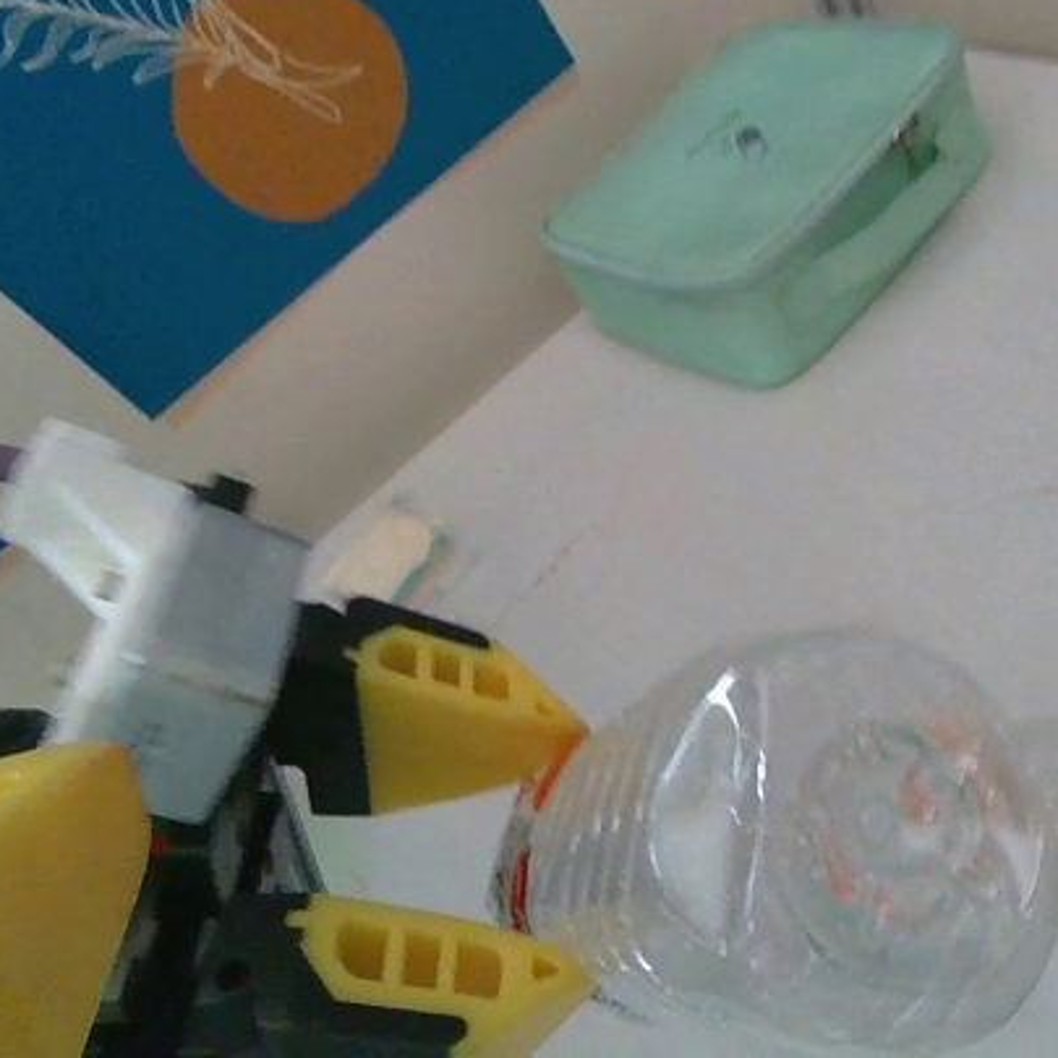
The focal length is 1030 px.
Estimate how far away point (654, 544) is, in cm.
60.0
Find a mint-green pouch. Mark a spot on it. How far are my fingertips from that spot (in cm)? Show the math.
Where the fingertips would meet: pixel (652, 798), depth ≈ 9.4 cm
Mint-green pouch: pixel (737, 233), depth ≈ 60.7 cm
Ahead = object depth − fingertip depth = 60.7 − 9.4 = 51.3 cm
Right of the fingertips ≈ 5.8 cm
Down from the fingertips ≈ -15.0 cm
Straight-line distance = √(ahead² + right² + down²) = √(51.3² + 5.8² + (-15.0)²) = 53.8 cm
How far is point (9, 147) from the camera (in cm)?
62.2
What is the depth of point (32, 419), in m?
0.689
